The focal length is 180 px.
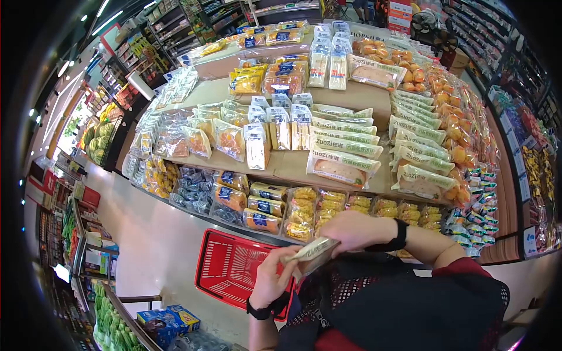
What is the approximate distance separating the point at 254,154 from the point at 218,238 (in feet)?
1.903

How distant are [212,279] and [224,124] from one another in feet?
2.591

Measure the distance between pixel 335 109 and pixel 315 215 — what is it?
0.342 metres

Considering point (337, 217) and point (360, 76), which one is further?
point (360, 76)

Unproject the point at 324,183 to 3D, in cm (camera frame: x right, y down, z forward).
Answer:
(8.8, 0.2, 54.5)

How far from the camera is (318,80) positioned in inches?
20.48

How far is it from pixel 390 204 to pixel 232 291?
0.831m

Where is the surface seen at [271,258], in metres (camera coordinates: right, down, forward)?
(-0.043, 0.137, 0.304)

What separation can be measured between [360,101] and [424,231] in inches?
16.15

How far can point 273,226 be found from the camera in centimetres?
62.1

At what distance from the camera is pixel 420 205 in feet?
1.802

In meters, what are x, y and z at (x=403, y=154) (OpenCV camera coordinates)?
(0.294, -0.078, 0.422)

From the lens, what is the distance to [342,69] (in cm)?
48.2

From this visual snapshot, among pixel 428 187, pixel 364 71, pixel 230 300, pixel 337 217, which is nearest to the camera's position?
pixel 337 217

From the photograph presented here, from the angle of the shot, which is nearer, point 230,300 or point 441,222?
point 441,222

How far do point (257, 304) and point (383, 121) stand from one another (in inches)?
23.58

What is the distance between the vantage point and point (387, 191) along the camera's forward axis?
0.487m

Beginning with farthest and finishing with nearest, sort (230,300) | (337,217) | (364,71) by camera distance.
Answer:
(230,300) > (364,71) > (337,217)

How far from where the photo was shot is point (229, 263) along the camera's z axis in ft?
3.132

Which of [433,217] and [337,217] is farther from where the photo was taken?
[433,217]

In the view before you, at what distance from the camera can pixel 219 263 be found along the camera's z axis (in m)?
0.862

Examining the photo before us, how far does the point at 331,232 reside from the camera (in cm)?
33.0

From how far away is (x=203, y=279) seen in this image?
0.745 metres
